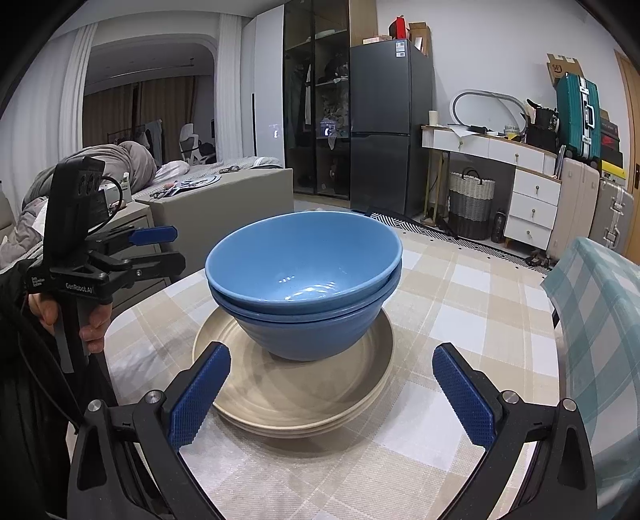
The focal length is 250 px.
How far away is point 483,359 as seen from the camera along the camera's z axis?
0.834ft

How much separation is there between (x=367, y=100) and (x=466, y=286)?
191.7 cm

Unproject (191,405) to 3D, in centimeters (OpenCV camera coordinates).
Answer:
(-4.9, 4.5, 6.7)

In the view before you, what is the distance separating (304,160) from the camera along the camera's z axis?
2472 millimetres

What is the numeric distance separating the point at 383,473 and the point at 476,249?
170.1 centimetres

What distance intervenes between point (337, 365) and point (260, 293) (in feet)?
0.365

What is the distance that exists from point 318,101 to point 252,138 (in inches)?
41.30

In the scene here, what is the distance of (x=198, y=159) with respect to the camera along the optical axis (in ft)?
9.676

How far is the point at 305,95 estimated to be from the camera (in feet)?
6.798

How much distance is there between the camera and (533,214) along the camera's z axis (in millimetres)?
1285

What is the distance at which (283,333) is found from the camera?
0.529ft

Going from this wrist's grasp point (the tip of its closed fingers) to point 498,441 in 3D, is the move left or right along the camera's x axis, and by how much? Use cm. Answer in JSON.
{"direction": "right", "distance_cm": 4.5}

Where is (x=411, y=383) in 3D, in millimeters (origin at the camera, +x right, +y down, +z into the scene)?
(85, 114, 237)

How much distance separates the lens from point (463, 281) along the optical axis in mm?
413

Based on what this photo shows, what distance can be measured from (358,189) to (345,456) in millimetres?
2142

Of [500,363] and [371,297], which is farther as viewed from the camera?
[500,363]

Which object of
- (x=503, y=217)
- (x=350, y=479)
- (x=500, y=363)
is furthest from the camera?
(x=503, y=217)

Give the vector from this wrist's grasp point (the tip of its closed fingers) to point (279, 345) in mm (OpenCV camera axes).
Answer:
(-41, 16, 51)

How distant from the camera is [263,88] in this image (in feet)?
7.269

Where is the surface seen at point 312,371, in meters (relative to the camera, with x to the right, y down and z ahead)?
(-0.020, 0.098, 0.241)

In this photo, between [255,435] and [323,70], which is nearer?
[255,435]

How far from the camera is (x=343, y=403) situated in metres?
0.203

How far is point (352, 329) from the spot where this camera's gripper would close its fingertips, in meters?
0.056

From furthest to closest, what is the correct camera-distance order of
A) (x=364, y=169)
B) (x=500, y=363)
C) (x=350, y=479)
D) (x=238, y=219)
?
(x=364, y=169)
(x=238, y=219)
(x=500, y=363)
(x=350, y=479)

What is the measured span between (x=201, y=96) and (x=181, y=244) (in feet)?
14.870

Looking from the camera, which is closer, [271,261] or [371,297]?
[371,297]

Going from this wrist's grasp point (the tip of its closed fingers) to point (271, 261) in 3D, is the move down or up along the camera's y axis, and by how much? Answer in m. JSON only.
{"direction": "up", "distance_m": 0.053}
